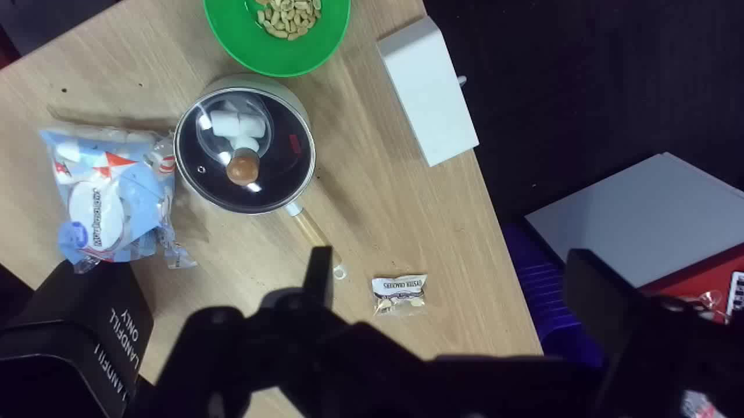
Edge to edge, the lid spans 16.2 centimetres.
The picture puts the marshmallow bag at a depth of 53.5 centimetres.
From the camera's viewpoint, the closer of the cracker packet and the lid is the lid.
